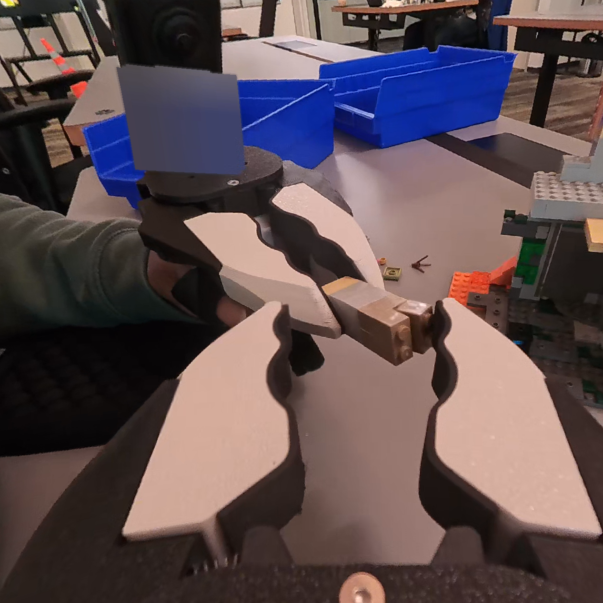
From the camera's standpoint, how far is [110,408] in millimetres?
258

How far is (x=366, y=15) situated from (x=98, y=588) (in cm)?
425.7

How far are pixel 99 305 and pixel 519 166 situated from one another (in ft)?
1.773

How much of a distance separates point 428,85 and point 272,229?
1.805ft

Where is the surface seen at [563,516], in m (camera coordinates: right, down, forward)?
(0.043, 0.035, 0.054)

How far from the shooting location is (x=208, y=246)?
178mm

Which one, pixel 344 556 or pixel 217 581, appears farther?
pixel 344 556

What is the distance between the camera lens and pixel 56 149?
3304mm

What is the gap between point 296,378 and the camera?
0.277m

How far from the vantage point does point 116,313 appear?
0.300m

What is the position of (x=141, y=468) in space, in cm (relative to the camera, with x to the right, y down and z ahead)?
(-2.8, 3.1, 7.4)

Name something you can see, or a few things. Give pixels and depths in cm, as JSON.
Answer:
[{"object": "dark green sleeve", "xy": [18, 258], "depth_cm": 30.7}]

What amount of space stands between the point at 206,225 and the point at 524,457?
0.165 metres

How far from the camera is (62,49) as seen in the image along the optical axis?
5.450 meters

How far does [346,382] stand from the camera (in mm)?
264

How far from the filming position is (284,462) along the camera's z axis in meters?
0.071
